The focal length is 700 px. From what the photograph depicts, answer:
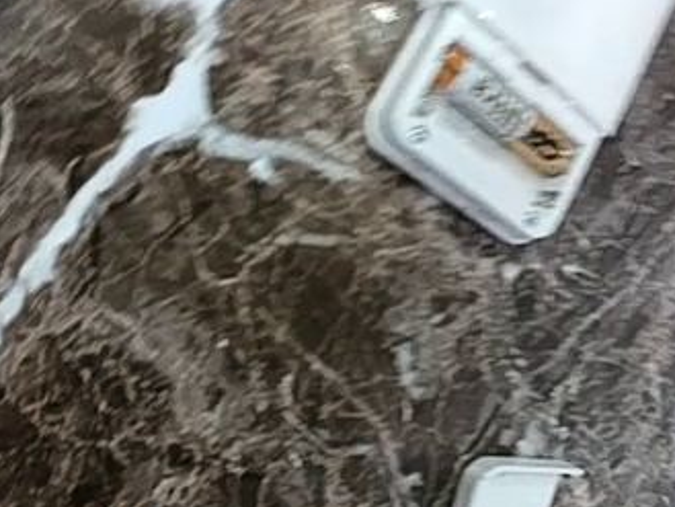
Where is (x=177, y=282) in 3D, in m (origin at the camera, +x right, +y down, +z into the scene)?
(-0.034, 0.006, 0.148)

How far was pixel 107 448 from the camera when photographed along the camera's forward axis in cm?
14.6

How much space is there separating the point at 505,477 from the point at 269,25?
0.13m

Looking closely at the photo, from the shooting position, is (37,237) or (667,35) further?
(667,35)

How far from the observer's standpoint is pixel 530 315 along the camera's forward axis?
18.5cm

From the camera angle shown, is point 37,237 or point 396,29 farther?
point 396,29

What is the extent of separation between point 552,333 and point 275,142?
0.308 feet

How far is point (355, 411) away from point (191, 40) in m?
0.09

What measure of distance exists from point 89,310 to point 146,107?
0.144 feet

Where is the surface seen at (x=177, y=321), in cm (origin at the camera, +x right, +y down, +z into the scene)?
(-3.5, 1.4, 14.9)

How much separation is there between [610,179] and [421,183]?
0.204 ft

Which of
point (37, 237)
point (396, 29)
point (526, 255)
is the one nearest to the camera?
point (37, 237)

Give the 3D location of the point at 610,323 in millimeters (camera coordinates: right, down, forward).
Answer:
(81, 19, 197)

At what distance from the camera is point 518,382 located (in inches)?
7.34

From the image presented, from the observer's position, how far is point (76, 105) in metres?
0.14

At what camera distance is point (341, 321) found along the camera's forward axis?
0.16m

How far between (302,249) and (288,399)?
0.115 ft

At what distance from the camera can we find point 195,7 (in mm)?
142

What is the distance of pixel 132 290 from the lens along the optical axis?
14.4cm

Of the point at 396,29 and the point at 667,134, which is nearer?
the point at 396,29

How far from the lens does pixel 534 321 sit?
0.19m

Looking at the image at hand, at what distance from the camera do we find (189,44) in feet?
0.47

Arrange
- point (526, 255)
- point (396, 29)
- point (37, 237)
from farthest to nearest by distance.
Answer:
1. point (526, 255)
2. point (396, 29)
3. point (37, 237)
